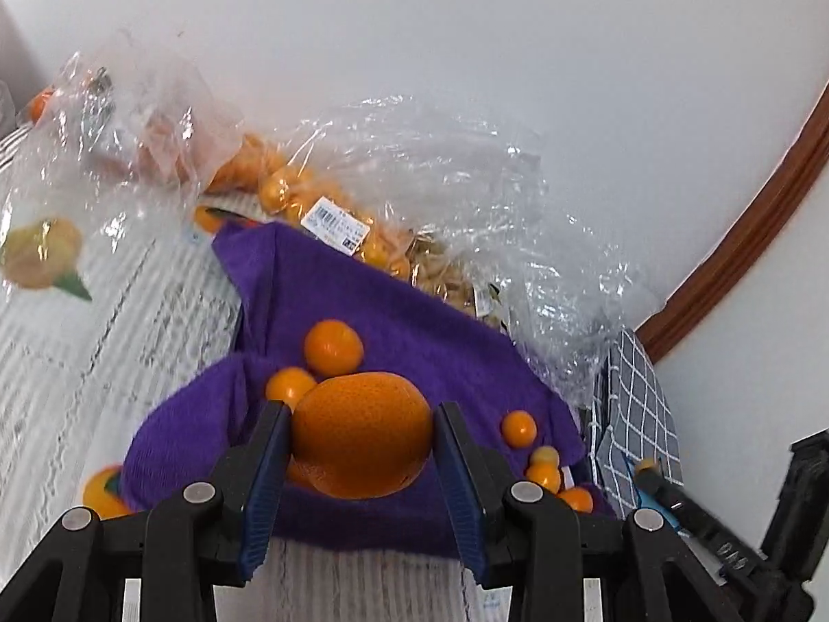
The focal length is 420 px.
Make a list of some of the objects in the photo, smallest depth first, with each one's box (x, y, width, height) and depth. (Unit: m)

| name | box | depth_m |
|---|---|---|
| purple towel | [121, 224, 463, 333] | 0.317 |
| clear plastic bag | [257, 97, 402, 310] | 0.447 |
| black grid-patterned bag | [586, 331, 97, 187] | 0.459 |

